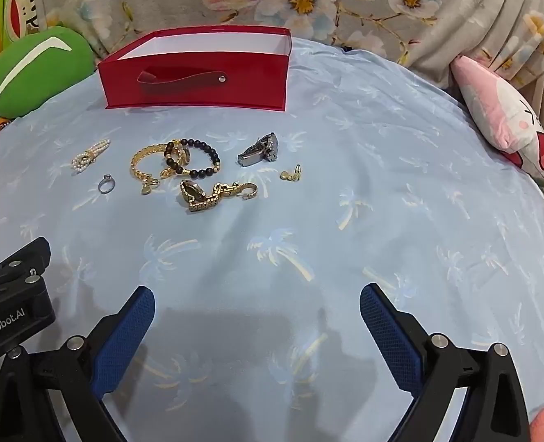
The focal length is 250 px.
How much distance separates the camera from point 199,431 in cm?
10.7

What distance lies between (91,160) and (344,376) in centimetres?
34.8

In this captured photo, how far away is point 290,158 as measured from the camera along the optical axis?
284 millimetres

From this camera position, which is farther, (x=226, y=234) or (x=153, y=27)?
(x=153, y=27)

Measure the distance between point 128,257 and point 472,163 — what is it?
548mm

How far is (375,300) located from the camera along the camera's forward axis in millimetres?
98

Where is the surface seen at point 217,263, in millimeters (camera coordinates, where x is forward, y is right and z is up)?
(187, -41, -32)

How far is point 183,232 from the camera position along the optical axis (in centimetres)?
20.3

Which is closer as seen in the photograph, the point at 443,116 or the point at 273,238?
the point at 273,238

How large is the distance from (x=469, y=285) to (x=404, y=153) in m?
0.216

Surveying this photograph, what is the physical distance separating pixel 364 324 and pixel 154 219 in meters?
0.192

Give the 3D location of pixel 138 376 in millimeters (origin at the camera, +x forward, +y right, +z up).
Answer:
(124, -84, -100)

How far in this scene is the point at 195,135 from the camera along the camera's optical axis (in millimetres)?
296

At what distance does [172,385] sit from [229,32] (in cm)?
62.6

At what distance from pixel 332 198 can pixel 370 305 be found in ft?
0.514

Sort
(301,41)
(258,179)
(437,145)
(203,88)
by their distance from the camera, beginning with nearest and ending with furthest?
(258,179) < (203,88) < (437,145) < (301,41)

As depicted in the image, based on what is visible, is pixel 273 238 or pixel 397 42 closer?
pixel 273 238

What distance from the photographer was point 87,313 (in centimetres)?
14.4

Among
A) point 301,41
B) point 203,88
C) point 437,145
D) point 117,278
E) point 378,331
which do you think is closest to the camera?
point 378,331

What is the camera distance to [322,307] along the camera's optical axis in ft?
0.563

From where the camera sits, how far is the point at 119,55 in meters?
0.344

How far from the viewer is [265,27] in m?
0.446

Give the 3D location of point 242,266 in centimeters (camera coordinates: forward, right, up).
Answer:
(18.7, -2.2, -3.4)
